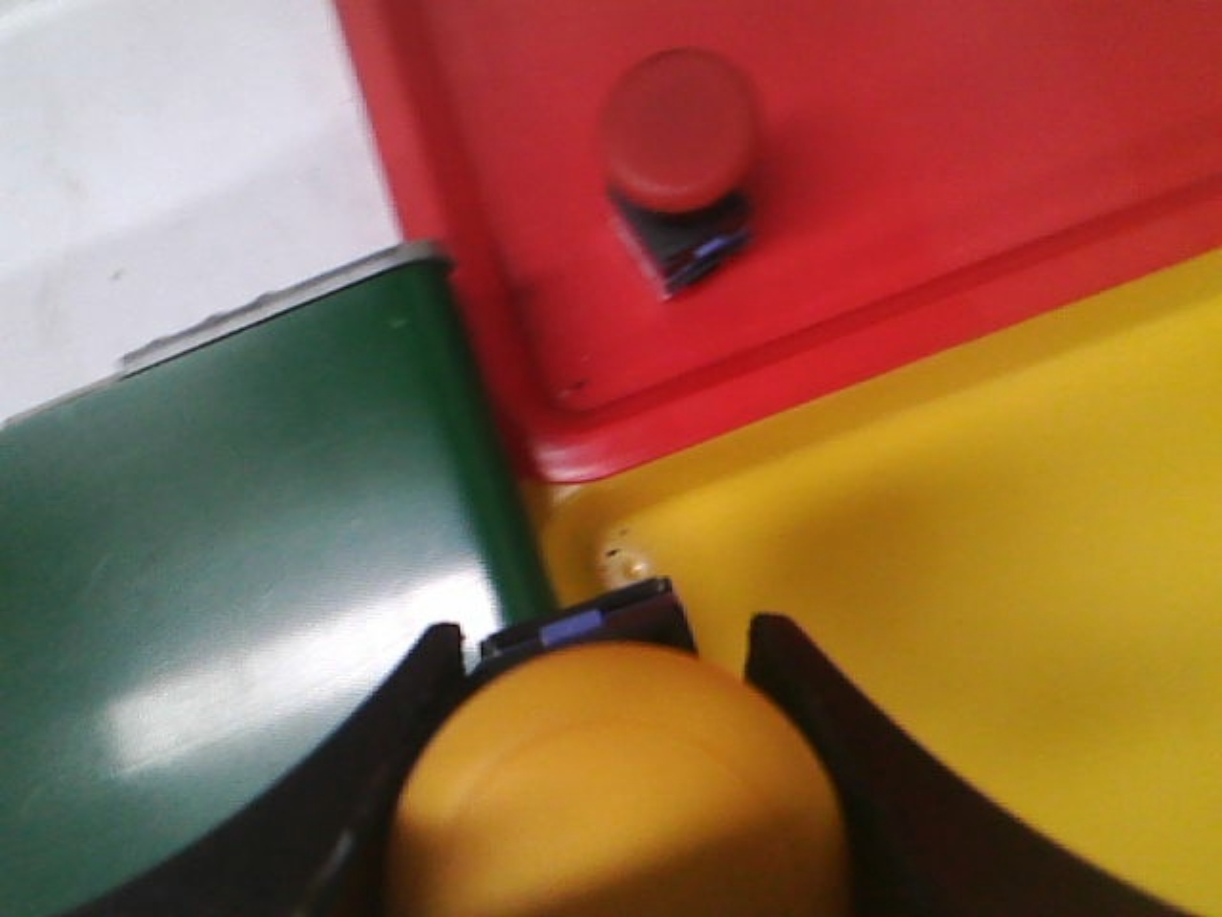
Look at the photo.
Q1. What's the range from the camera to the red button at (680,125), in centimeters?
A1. 22.2 centimeters

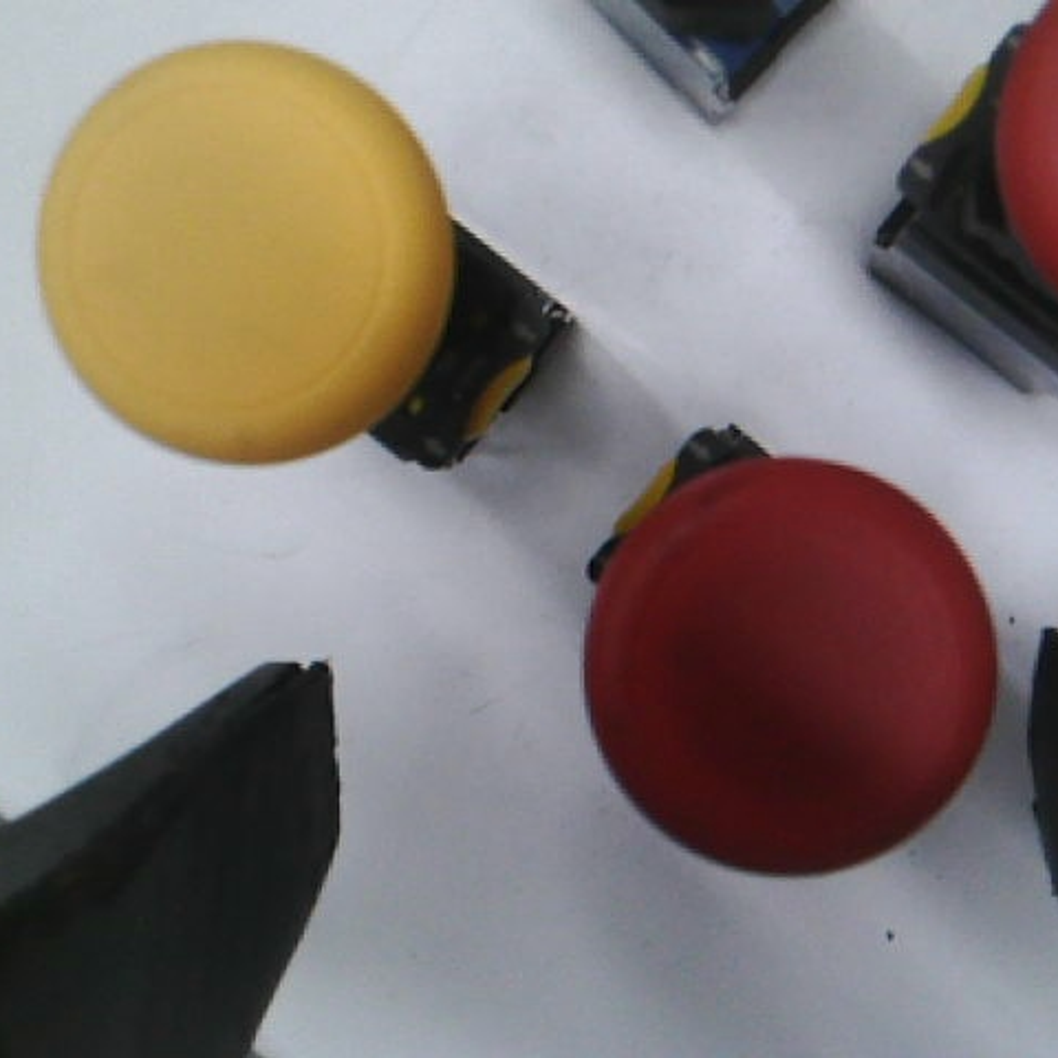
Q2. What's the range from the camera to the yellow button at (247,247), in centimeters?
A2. 9.7 centimeters

